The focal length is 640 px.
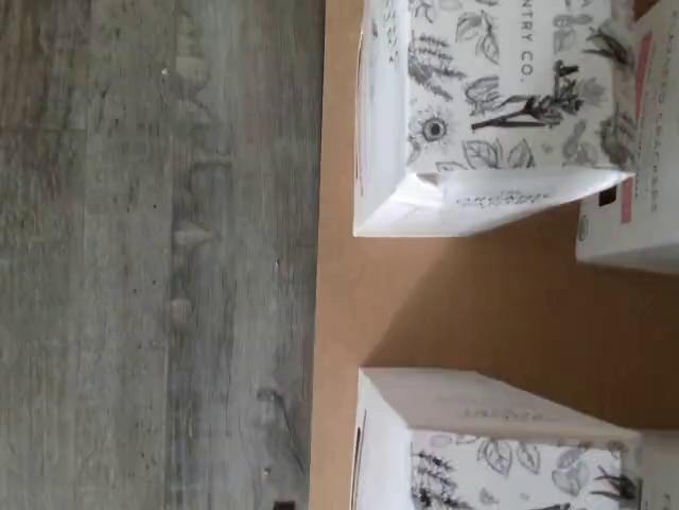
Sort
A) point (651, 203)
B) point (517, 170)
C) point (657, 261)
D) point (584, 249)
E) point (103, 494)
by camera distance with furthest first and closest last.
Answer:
1. point (103, 494)
2. point (584, 249)
3. point (657, 261)
4. point (651, 203)
5. point (517, 170)

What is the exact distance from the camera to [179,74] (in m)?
0.422

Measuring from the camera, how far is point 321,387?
1.150ft

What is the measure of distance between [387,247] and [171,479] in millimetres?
206

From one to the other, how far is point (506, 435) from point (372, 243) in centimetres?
19.8

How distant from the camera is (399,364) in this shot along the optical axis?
353 mm

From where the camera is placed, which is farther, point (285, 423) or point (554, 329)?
point (285, 423)

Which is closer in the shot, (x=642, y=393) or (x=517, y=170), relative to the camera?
(x=517, y=170)

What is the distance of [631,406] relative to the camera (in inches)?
14.12

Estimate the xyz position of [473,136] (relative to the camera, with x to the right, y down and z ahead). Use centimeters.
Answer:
(3.4, -3.5, 17.2)

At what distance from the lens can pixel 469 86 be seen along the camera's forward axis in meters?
0.173

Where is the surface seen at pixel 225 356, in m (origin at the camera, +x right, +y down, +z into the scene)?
(-0.080, 0.058, 0.416)

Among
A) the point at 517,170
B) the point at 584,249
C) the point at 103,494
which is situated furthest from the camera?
the point at 103,494

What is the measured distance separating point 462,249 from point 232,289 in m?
0.154

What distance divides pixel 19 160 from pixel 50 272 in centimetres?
7.3

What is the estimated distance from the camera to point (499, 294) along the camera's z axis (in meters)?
0.358

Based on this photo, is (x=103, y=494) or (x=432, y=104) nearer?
(x=432, y=104)

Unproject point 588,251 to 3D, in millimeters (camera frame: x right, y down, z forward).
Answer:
(128, -8, 344)

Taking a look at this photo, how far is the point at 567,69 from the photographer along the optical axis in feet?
0.567

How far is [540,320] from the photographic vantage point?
35.8cm

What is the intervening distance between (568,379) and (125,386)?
10.59 inches

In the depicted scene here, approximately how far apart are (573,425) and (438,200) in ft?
0.247

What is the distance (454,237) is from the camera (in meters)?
0.359
